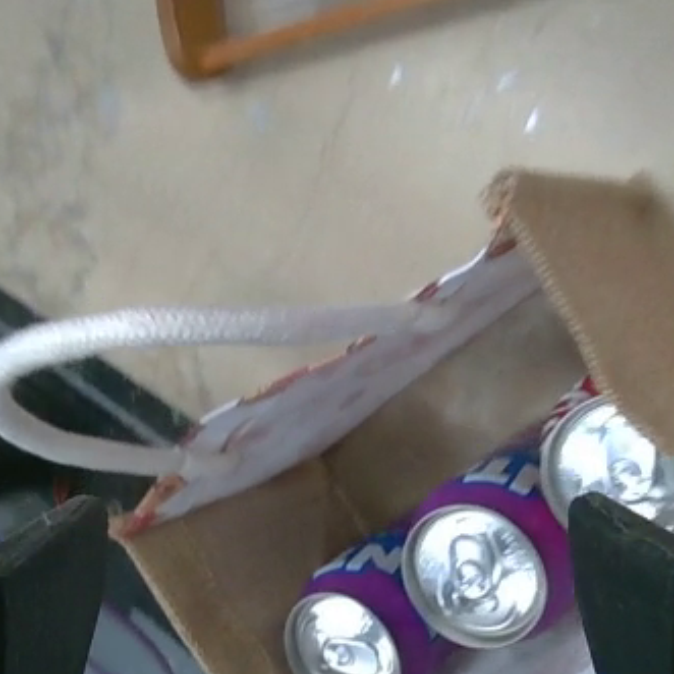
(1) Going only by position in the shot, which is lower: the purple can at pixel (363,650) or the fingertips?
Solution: The purple can at pixel (363,650)
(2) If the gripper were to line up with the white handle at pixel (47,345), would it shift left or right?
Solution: left
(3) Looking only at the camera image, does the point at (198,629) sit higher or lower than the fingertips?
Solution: Lower
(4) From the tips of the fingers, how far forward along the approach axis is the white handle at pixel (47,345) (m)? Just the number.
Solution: 0.050
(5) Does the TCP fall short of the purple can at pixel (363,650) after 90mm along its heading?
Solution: Nope
